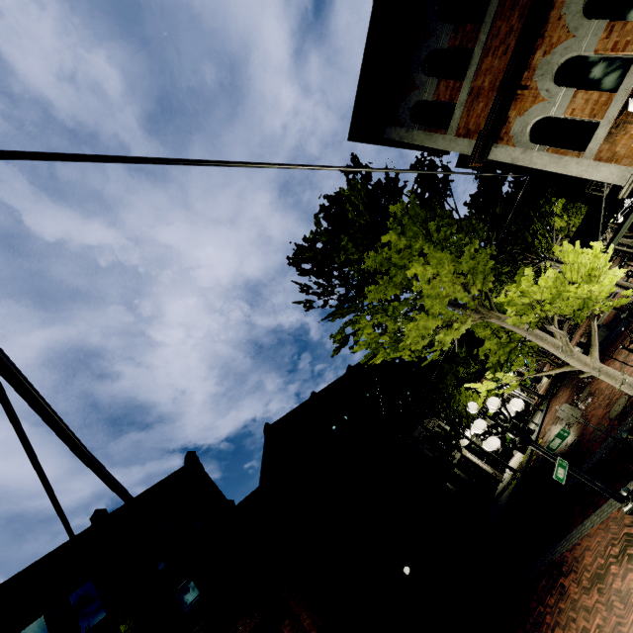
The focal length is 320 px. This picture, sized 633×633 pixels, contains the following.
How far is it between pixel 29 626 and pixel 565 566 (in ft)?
66.4

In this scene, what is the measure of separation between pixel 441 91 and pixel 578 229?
61.0 ft

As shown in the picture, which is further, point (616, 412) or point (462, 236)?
point (616, 412)

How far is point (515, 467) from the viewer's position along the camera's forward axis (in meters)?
21.1

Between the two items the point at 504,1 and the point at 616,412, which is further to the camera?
the point at 616,412

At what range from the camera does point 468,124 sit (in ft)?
23.9

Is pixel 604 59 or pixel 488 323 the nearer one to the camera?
pixel 604 59

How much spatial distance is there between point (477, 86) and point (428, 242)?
3.47 m

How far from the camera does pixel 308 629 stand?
14242 millimetres

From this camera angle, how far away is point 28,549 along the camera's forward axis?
3056 inches

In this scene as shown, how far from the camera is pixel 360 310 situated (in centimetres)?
1111

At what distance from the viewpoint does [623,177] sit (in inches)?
229

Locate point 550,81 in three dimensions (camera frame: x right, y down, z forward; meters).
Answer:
(4.56, -4.58, 6.17)

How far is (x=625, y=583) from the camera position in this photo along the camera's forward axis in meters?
6.13

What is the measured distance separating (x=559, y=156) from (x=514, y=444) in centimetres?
2038

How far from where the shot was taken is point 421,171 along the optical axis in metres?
3.13

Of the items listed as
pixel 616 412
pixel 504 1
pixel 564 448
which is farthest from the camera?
pixel 564 448

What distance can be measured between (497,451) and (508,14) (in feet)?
89.8

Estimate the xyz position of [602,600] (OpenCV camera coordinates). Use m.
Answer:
(5.81, 5.77, 6.43)

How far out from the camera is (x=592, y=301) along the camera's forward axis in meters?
5.57

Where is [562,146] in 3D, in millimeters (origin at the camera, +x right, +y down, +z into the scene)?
(5029, -3471, 6477)

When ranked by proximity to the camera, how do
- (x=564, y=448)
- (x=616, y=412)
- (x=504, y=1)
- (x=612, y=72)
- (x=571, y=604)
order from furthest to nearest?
(x=564, y=448), (x=616, y=412), (x=571, y=604), (x=504, y=1), (x=612, y=72)

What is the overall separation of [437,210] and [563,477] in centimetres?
648
